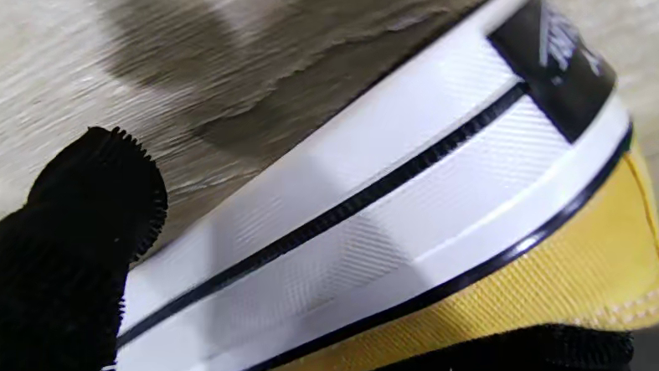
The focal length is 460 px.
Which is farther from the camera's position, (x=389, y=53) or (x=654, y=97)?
(x=654, y=97)

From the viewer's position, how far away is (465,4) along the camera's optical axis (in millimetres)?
99

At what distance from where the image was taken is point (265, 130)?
13.1cm

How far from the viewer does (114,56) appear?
0.104 m

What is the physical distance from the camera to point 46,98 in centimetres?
11.3

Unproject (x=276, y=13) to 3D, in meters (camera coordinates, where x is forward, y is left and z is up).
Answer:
(0.098, 0.011, 0.036)

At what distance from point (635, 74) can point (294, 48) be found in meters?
0.096

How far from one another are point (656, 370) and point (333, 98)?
1.339ft

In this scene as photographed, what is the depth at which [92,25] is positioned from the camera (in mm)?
96

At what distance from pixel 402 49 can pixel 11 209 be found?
137mm

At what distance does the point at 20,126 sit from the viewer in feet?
0.397

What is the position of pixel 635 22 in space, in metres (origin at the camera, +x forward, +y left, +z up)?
(0.108, -0.075, 0.040)

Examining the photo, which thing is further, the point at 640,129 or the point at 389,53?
the point at 640,129

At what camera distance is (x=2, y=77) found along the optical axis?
0.106 m

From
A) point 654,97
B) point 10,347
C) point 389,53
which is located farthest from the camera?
point 654,97

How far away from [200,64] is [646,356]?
0.438 m

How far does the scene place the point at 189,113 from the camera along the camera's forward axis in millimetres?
123

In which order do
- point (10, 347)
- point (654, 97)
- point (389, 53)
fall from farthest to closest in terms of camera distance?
point (654, 97) > point (389, 53) > point (10, 347)

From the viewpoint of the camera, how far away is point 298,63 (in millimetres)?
110

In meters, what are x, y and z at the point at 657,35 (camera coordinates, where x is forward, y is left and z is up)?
(0.112, -0.084, 0.038)

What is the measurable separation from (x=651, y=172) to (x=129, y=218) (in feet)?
0.622

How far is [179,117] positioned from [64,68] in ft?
0.093
